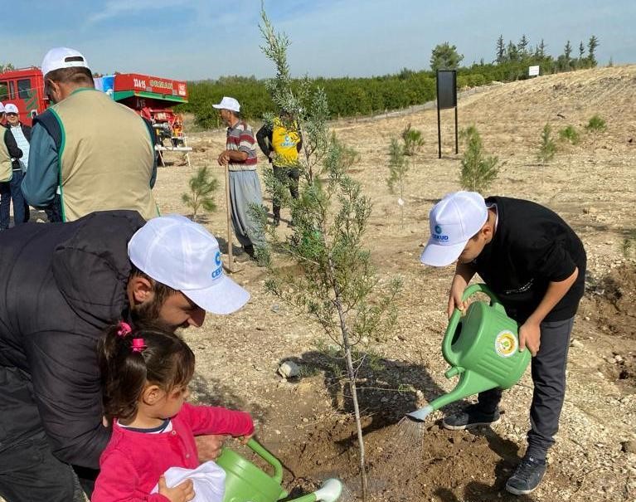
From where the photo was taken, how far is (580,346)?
3.71 m

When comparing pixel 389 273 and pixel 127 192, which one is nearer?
pixel 127 192

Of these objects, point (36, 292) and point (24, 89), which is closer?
point (36, 292)

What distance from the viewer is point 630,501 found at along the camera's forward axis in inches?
93.4

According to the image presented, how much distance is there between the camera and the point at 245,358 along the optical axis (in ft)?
12.7

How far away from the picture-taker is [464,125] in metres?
20.5

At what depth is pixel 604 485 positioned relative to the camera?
2.47 meters

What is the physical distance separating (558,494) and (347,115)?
30165mm

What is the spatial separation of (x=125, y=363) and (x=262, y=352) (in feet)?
8.70

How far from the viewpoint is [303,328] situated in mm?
4266

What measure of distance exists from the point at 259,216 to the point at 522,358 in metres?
1.23

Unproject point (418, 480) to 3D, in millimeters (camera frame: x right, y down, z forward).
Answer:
(475, 1082, 2645)

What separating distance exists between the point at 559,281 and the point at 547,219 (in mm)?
252

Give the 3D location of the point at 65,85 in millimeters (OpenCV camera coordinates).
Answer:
(-1179, -769, 2607)

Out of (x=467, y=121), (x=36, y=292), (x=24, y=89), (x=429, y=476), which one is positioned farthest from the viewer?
(x=467, y=121)

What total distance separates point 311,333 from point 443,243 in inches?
87.1

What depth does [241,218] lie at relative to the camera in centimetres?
587

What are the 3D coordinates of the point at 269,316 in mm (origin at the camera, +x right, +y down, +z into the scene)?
(-400, 535, 4570)

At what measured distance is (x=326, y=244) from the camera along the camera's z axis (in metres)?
2.26

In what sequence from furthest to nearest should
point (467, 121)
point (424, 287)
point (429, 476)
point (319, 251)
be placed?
point (467, 121) → point (424, 287) → point (429, 476) → point (319, 251)

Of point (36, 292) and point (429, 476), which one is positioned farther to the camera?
point (429, 476)

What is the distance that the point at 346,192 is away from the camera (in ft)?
7.07

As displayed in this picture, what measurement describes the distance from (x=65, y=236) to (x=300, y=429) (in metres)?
2.02
